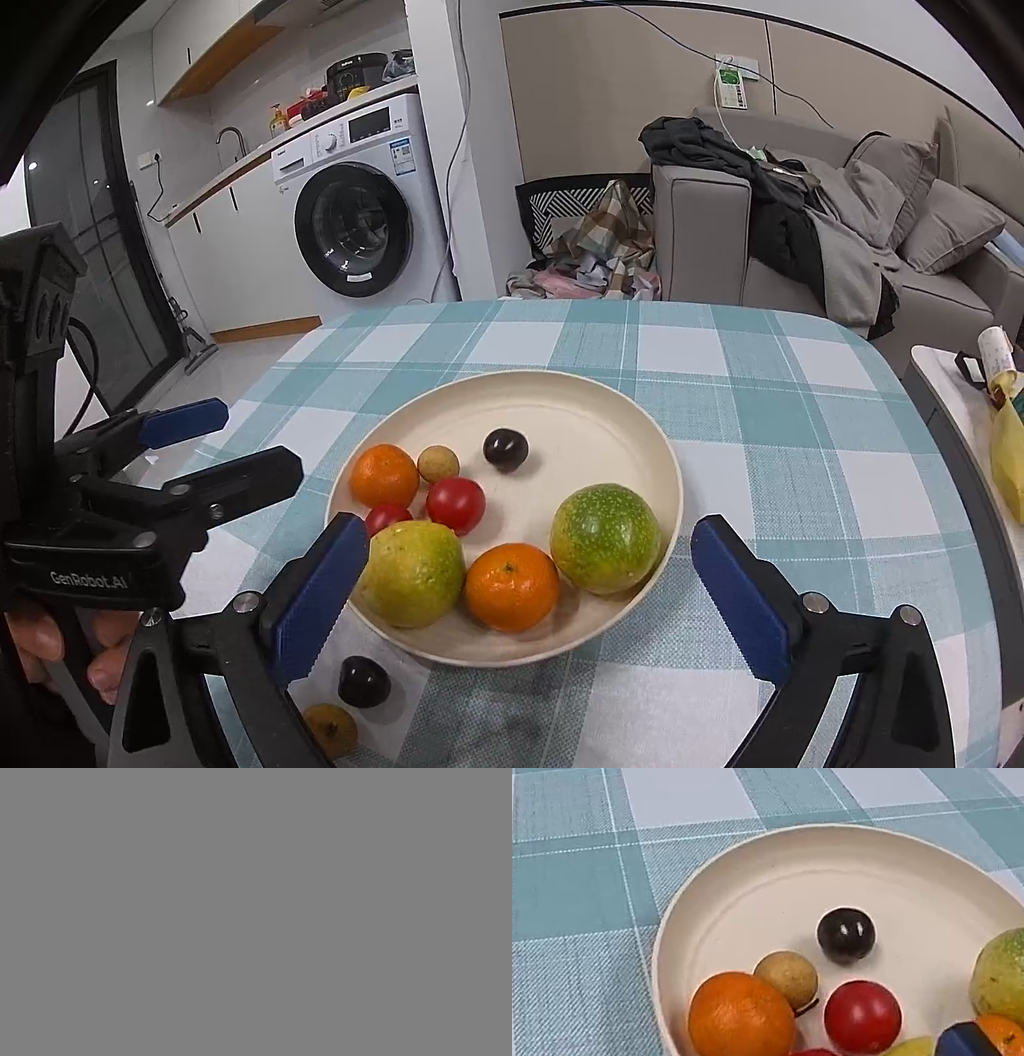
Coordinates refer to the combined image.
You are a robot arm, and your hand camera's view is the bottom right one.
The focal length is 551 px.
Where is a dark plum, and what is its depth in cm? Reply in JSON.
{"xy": [845, 935], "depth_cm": 23.4}
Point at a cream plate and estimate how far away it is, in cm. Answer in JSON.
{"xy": [766, 865], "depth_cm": 27.9}
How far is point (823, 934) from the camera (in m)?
0.239
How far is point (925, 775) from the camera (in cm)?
39.6
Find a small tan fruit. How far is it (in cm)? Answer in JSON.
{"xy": [786, 977], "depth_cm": 21.2}
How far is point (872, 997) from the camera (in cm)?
20.0
